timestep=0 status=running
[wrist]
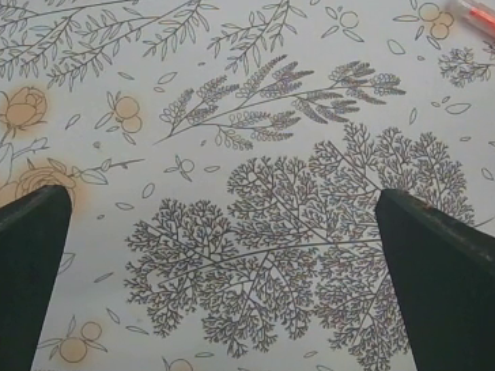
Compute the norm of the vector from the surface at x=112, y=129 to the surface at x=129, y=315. Around 3.2 inches.
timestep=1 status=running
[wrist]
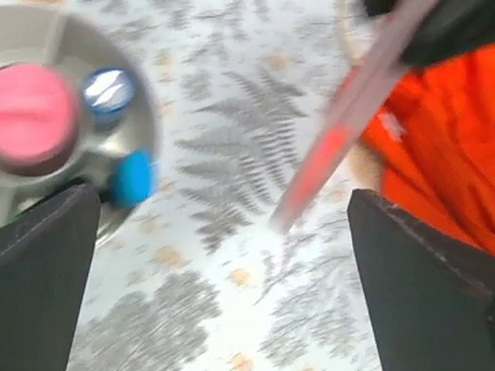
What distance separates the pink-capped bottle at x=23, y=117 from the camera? About 8.7 inches.
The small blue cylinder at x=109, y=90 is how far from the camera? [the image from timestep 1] Around 11.9 inches.
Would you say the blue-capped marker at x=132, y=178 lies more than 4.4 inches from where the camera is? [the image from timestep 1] yes
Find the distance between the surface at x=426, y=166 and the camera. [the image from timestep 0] Somewhere near 9.4 inches.
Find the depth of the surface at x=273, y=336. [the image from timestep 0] Depth: 9.4 inches.
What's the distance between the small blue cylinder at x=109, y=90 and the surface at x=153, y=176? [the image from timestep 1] I get 2.7 inches.
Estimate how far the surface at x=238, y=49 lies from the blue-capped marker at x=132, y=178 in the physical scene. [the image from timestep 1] About 8.4 inches.
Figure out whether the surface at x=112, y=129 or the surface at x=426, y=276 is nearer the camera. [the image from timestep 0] The surface at x=426, y=276 sits closer.
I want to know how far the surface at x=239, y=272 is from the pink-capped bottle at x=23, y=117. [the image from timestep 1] approx 9.2 inches
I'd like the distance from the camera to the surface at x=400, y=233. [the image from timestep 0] I'd estimate 5.4 inches.
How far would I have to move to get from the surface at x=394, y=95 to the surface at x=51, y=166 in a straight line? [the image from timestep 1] 12.2 inches or so.
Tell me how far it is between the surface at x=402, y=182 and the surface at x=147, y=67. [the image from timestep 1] I get 9.2 inches.
